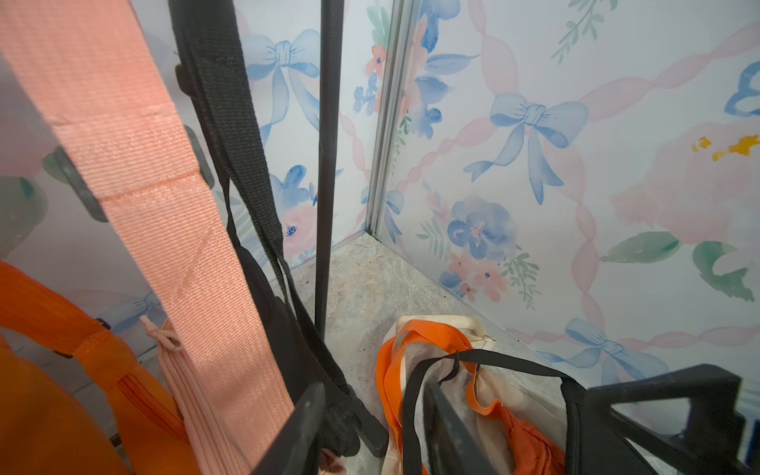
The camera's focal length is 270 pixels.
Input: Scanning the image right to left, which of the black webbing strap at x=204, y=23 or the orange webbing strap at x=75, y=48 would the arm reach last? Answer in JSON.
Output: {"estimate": "the orange webbing strap"}
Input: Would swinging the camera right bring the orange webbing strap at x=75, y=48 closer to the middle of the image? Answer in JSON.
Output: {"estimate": "no"}
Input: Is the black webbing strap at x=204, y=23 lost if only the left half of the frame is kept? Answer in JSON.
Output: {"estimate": "no"}
